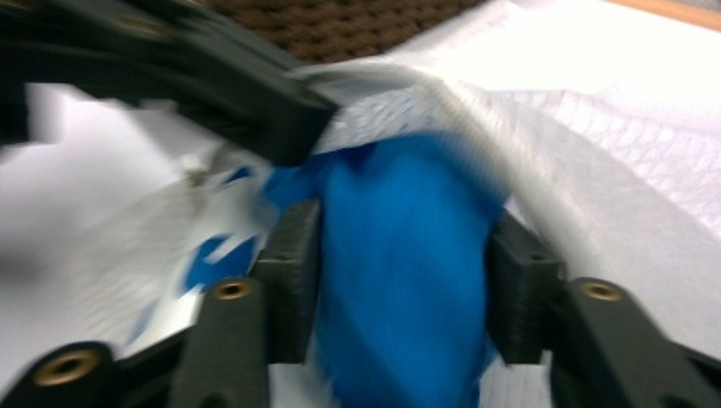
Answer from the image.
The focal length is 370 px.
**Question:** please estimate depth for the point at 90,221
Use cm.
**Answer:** About 19.1 centimetres.

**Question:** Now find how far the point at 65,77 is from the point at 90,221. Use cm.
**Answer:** About 13.4 centimetres.

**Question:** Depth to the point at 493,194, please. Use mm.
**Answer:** About 93 millimetres.

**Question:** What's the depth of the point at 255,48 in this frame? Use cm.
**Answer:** About 9.0 centimetres.

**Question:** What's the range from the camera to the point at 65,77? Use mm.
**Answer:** About 85 millimetres.

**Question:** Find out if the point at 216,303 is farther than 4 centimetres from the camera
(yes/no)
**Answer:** Yes.

